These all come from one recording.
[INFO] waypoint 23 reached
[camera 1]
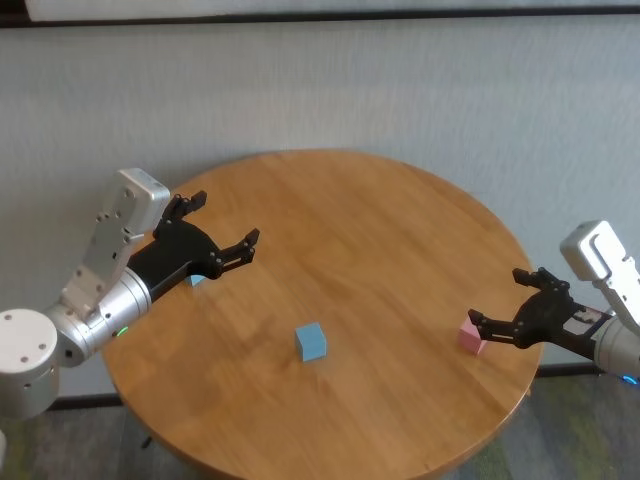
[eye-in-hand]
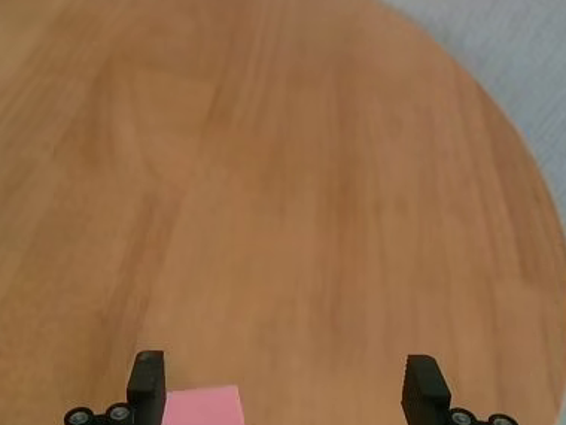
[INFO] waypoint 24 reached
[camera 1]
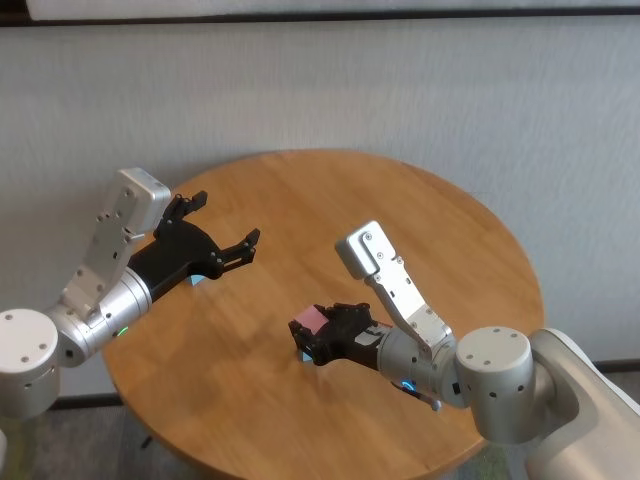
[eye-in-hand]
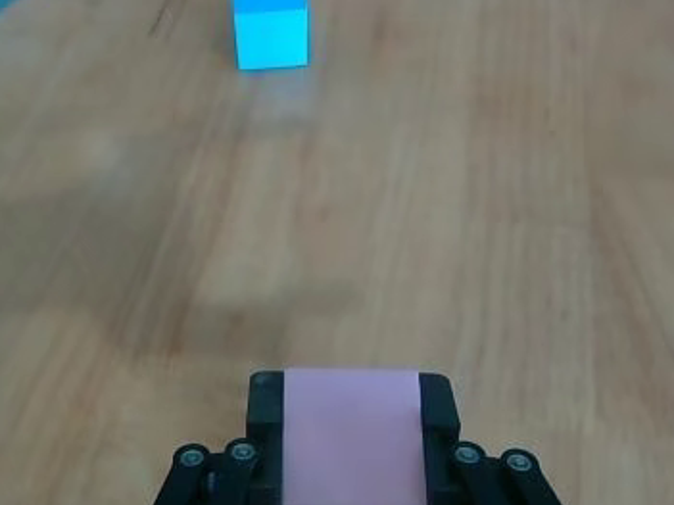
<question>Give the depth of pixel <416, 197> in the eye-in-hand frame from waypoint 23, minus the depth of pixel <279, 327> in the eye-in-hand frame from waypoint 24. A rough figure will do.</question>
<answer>0.11 m</answer>
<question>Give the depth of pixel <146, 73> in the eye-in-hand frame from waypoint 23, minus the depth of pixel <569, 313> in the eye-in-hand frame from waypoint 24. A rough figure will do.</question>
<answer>0.12 m</answer>
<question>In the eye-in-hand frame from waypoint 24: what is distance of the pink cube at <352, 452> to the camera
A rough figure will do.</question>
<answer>0.16 m</answer>
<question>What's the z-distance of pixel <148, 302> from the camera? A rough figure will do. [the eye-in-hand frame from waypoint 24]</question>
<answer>0.26 m</answer>
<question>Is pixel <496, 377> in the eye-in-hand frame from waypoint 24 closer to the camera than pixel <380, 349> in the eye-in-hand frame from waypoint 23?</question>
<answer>Yes</answer>
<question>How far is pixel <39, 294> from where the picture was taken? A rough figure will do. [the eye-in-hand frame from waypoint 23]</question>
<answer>0.26 m</answer>
